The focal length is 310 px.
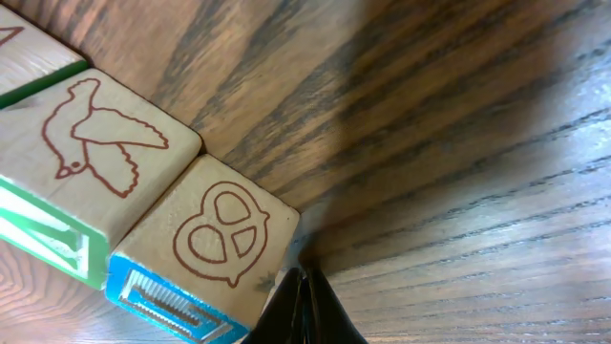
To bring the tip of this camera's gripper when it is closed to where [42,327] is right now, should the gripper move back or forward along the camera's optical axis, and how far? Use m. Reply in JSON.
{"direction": "forward", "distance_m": 0.215}

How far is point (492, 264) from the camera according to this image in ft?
0.233

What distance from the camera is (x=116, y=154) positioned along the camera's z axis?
61 mm

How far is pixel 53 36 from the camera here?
69mm

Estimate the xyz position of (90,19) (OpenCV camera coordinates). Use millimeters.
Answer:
(-44, -31, 63)

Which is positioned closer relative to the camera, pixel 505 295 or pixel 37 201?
pixel 37 201

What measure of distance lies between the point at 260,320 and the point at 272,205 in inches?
1.02

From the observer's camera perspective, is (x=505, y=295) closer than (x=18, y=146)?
No

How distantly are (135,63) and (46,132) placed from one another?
2.2cm

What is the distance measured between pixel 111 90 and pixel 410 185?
68mm

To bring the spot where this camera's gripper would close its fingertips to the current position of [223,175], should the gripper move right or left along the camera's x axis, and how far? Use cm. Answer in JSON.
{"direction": "left", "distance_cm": 1.9}

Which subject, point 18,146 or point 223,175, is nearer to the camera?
point 18,146

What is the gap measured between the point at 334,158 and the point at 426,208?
0.023 meters

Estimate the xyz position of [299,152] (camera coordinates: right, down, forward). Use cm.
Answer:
(-0.1, -0.4, 6.8)

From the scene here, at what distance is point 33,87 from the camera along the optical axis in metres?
0.061

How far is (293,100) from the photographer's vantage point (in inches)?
2.37

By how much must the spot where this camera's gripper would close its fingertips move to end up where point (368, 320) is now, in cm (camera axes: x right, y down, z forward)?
(2.2, 1.6, 0.9)

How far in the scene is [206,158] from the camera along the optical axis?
75 millimetres

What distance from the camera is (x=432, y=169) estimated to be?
6.0cm

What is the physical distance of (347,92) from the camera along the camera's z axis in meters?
0.056

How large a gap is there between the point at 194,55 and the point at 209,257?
1.60 inches

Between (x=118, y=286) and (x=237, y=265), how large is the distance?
27 mm

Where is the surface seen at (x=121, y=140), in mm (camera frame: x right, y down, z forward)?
(-37, -6, 63)

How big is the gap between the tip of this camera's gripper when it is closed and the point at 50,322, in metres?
0.319

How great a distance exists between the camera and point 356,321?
4.20 inches
